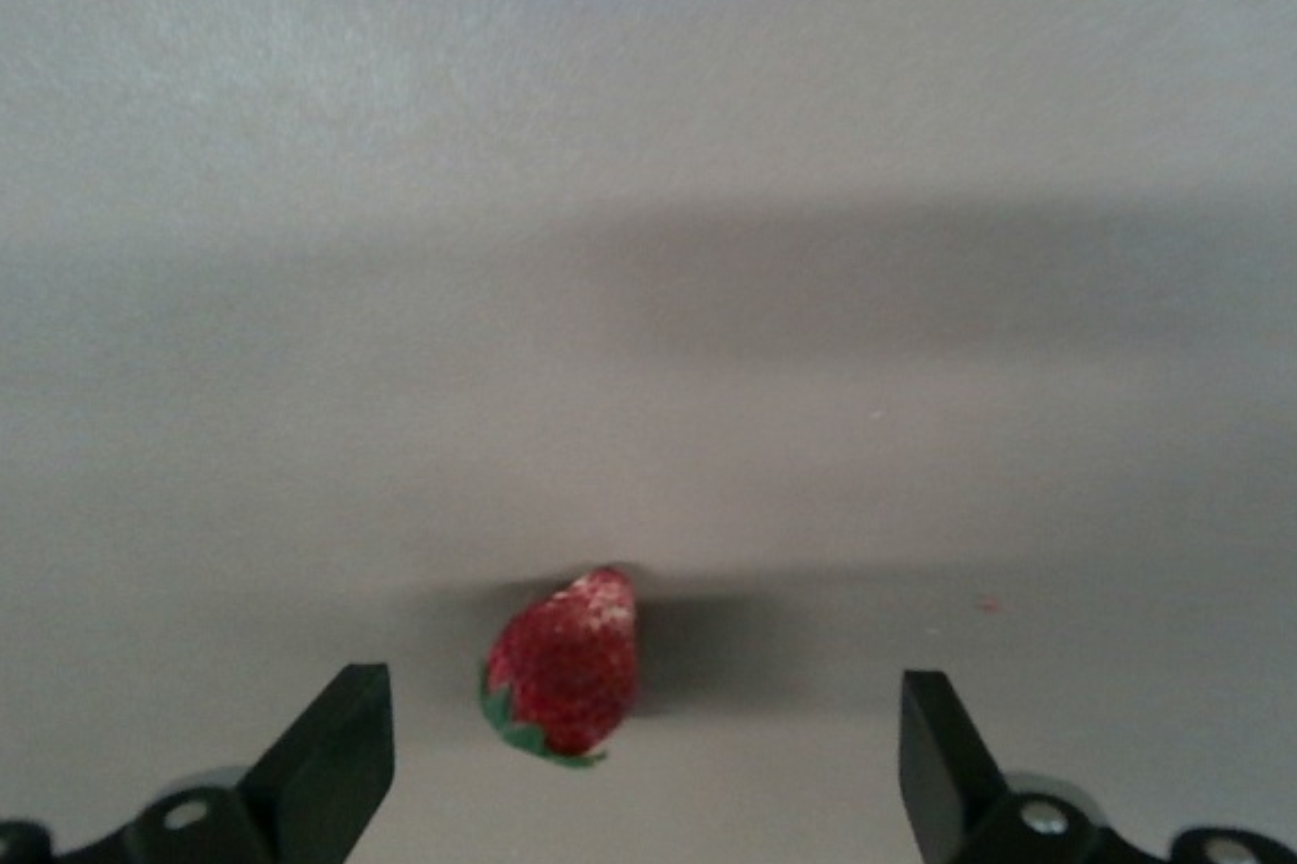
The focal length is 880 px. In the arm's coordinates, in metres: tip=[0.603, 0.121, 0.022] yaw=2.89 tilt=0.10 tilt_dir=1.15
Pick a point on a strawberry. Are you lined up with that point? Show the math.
Strawberry: pixel (558, 674)
Spot straight below the gripper: (664, 619)
Gap right in the image ≈ -0.019 m
Gap up in the image ≈ -0.001 m
Image right, in the arm's axes = (cos(yaw), sin(yaw)) = (cos(2.89), sin(2.89)) = (-0.969, 0.249)
Image up, in the arm's axes = (-sin(yaw), cos(yaw)) = (-0.249, -0.969)
Move = gap right × image right + gap up × image up = -0.019 × (-0.969, 0.249) + (-0.001) × (-0.249, -0.969) = (0.019, -0.004) m
Goal = tip + move = (0.603, 0.121) + (0.019, -0.004) = (0.622, 0.117) m
Length of the move = √(0.019² + (-0.004)²) = 0.019 m
Lined up (within 0.02 m)? 0.019 < 0.02, so yes
